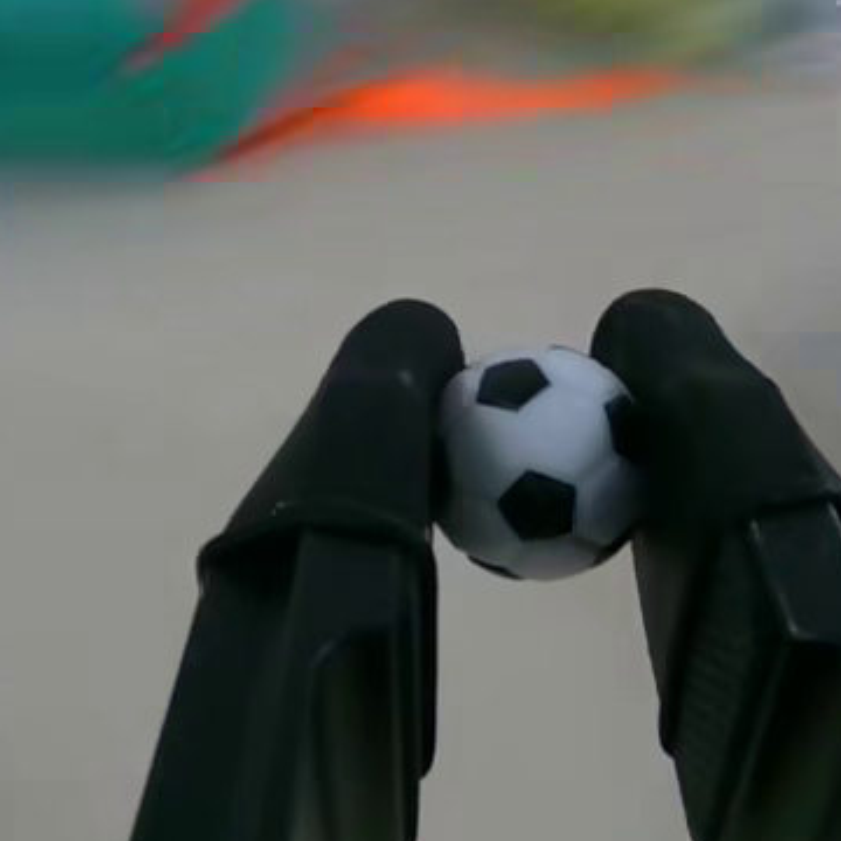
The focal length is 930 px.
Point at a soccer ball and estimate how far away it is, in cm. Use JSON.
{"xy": [533, 463], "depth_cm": 7.5}
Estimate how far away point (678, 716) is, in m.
0.07
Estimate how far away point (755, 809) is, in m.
0.06
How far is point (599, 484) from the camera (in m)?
0.08
